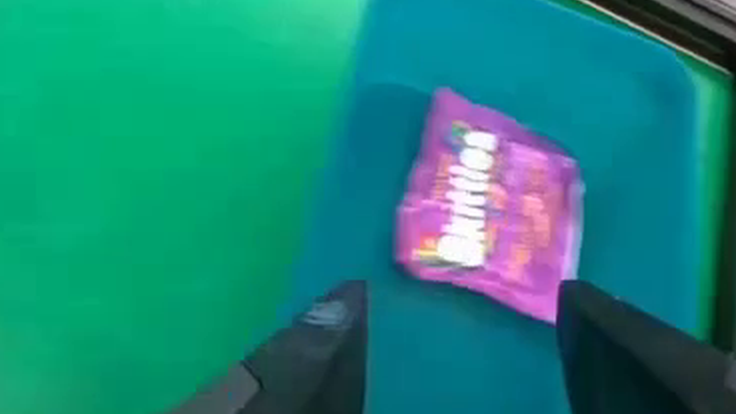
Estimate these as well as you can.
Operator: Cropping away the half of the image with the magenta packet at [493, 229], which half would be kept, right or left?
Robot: Left
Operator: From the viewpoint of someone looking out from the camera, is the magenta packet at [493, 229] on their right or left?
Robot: Right
